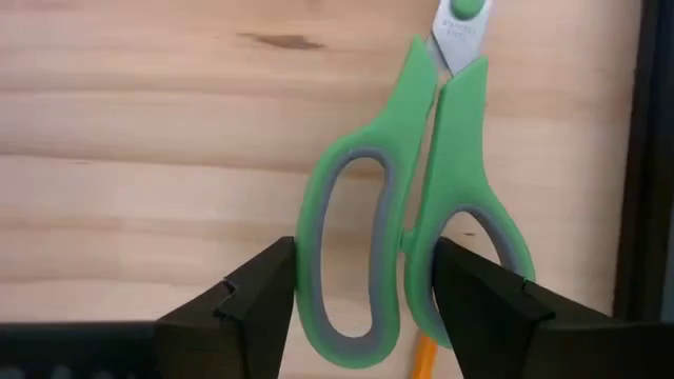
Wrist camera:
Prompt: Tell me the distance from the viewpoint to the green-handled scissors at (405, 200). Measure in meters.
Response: About 0.102 m.

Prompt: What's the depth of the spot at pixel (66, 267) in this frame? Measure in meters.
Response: About 0.145 m.

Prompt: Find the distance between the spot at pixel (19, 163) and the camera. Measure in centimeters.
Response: About 14.4 cm.

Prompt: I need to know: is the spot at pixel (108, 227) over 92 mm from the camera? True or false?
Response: True.

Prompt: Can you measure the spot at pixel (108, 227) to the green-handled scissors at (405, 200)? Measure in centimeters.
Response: About 12.3 cm.

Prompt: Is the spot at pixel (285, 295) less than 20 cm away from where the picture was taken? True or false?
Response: True.

